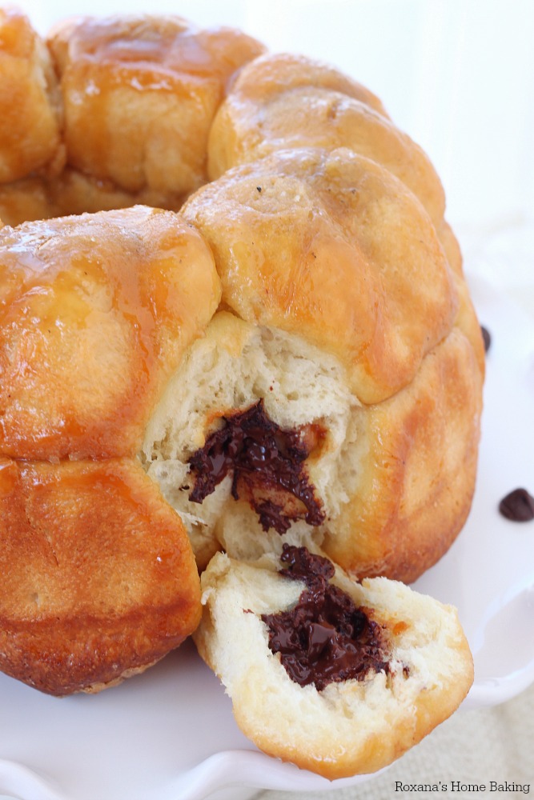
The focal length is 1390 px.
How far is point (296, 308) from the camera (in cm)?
33.3
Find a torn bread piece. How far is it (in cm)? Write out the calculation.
Pixel: (331, 660)
Edge pixels: (203, 605), (455, 708)
Size in pixels = √((455 − 203)² + (708 − 605)²) = 272 px
True size ≈ 6.4 cm
Distance from the camera = focal length × true size / size in pixels = 1390 × 6.4 / 272 = 32.7 cm
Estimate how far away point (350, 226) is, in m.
0.353
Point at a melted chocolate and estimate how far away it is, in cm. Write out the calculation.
Pixel: (324, 628)
Edge pixels: (284, 545), (350, 678)
Size in pixels = √((350 − 284)² + (678 − 545)²) = 148 px
True size ≈ 3.5 cm
Distance from the camera = focal length × true size / size in pixels = 1390 × 3.5 / 148 = 32.9 cm
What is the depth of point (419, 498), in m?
0.362
